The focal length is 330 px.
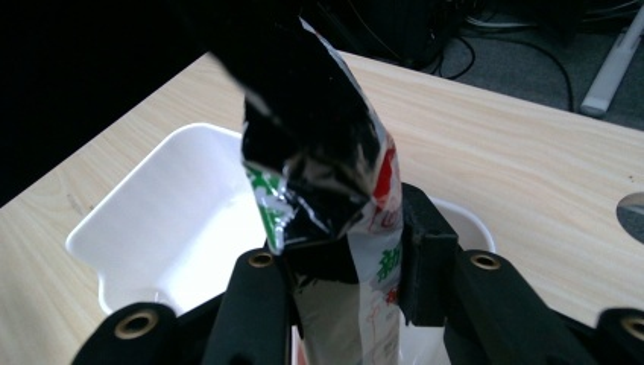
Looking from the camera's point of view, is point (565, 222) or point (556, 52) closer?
point (565, 222)

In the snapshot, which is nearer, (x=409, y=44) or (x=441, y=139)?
(x=441, y=139)

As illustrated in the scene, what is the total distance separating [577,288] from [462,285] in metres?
0.212

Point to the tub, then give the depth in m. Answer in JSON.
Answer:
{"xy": [154, 228], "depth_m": 0.259}

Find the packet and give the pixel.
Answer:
[334, 189]

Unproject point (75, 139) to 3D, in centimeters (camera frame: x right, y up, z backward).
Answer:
(-36.8, 6.4, -48.9)

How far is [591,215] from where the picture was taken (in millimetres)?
242

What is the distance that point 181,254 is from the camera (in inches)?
11.29

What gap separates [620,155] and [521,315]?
0.973ft

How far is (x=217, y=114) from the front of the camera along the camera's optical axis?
40.4cm

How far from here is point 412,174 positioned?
0.296 meters

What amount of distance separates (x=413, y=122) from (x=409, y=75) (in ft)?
0.240

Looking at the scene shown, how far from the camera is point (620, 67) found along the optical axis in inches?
43.70

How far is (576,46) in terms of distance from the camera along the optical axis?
1.261m

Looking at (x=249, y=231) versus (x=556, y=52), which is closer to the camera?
(x=249, y=231)

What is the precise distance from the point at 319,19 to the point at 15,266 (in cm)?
119.6

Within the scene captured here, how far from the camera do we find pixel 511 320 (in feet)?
0.176

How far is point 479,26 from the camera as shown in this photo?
56.37 inches

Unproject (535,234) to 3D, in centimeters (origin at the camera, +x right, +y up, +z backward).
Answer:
(15.8, -3.9, -24.2)
